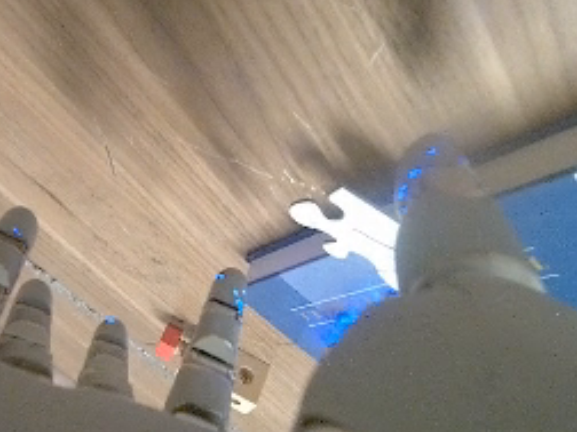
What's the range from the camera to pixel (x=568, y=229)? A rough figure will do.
16 cm.
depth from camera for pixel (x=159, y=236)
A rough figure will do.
The depth is 28 cm.
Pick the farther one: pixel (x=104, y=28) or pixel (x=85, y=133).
It would be pixel (x=85, y=133).
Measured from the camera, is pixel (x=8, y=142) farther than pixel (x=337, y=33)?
yes
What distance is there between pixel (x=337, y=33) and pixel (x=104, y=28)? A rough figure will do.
8 cm
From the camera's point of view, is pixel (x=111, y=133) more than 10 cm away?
yes
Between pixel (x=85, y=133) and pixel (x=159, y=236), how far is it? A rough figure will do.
It comes to 7 cm.
